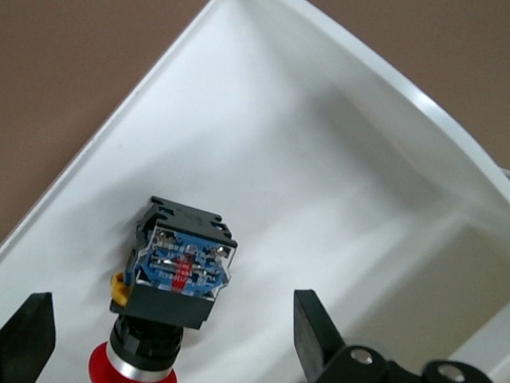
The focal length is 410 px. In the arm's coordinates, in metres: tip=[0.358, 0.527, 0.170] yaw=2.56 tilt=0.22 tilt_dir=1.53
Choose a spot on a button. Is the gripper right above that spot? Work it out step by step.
Button: at (175, 280)
Where the gripper would land: (173, 297)
Offset right in the image ≈ 0.001 m
Offset up in the image ≈ 0.014 m
Image right, in the arm's axes = (cos(yaw), sin(yaw)) = (cos(2.56), sin(2.56)) = (-0.836, 0.549)
Image up, in the arm's axes = (-sin(yaw), cos(yaw)) = (-0.549, -0.836)
Move = offset right × image right + offset up × image up = 0.001 × (-0.836, 0.549) + 0.014 × (-0.549, -0.836) = (-0.009, -0.011) m
Goal = tip + move = (0.358, 0.527) + (-0.009, -0.011) = (0.349, 0.516) m
Distance to move = √((-0.009)² + (-0.011)²) = 0.014 m
Lined up (within 0.02 m)? 0.014 < 0.02, so yes
